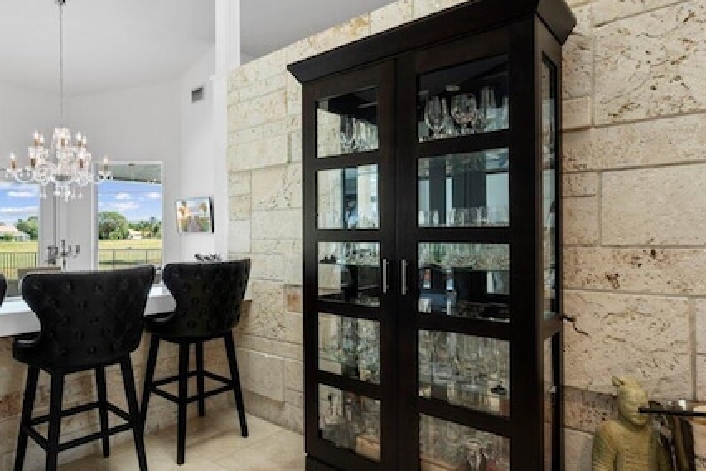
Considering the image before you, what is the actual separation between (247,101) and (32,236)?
4.63m

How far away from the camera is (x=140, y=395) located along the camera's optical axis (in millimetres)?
2574

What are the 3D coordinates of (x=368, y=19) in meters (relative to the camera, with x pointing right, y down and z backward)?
(0.06, -1.16, -2.44)

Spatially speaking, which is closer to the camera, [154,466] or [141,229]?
[154,466]

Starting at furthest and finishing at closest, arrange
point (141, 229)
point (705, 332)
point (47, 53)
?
1. point (141, 229)
2. point (47, 53)
3. point (705, 332)

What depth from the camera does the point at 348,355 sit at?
212 cm

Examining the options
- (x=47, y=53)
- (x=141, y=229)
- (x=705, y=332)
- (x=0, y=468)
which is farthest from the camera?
(x=141, y=229)

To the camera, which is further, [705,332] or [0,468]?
[0,468]

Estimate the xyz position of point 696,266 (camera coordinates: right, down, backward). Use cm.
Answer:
(110, 10, -165)

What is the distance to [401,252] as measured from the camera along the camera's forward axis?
1.84 metres

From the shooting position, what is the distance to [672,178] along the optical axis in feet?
5.51

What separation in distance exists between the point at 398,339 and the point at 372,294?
249 mm

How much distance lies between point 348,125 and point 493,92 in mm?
662

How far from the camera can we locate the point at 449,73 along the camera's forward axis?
178 centimetres

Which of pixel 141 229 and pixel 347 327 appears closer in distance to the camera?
pixel 347 327

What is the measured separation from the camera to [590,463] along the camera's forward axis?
5.95 feet

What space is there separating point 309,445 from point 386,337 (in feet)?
2.39

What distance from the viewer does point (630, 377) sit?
1709mm

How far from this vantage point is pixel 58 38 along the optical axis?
174 inches

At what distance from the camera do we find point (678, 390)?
1.68m

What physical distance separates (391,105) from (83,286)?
57.5 inches

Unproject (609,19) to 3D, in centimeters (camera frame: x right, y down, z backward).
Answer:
(91, -79, -178)

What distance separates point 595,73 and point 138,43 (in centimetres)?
468
